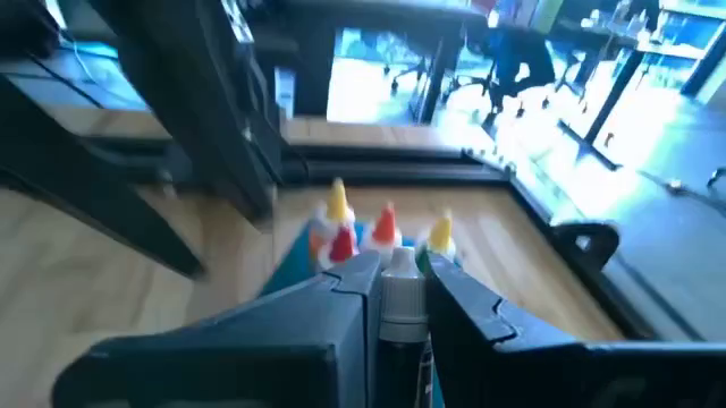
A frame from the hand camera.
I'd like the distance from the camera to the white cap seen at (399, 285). approximately 8.9 cm
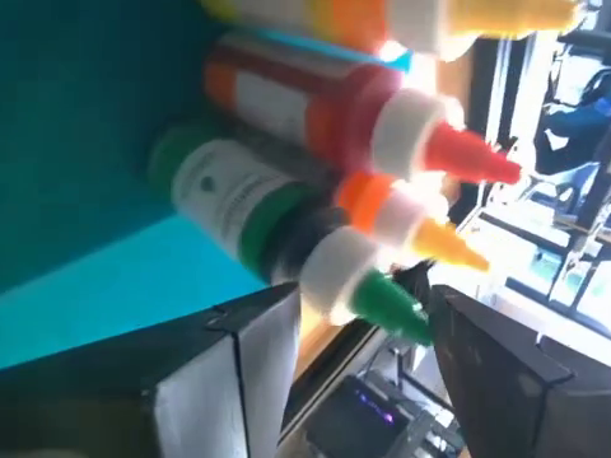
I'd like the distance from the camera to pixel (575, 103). approximately 262.3 cm
